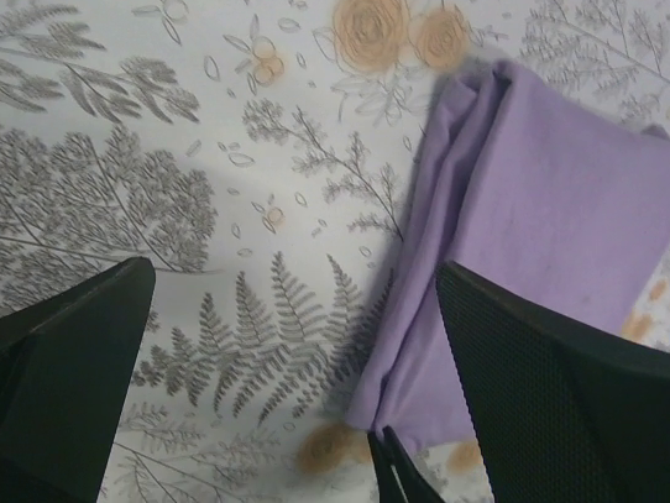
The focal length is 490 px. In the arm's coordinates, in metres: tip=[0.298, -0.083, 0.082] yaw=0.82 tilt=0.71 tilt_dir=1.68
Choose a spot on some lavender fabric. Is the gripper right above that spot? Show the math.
Lavender fabric: pixel (559, 203)
Spot straight below the gripper: (215, 204)
Error right in the image ≈ 0.202 m
Error up in the image ≈ -0.026 m
Image right, in the arm's axes = (cos(yaw), sin(yaw)) = (cos(0.82), sin(0.82)) = (0.682, 0.731)
Image up, in the arm's axes = (-sin(yaw), cos(yaw)) = (-0.731, 0.682)
Move = error right × image right + error up × image up = 0.202 × (0.682, 0.731) + (-0.026) × (-0.731, 0.682) = (0.157, 0.130) m
New position = tip + move = (0.298, -0.083) + (0.157, 0.130) = (0.455, 0.047) m
Length of the move = √(0.157² + 0.130²) = 0.204 m
Lined up (within 0.02 m)? 0.204 ≥ 0.02, so no
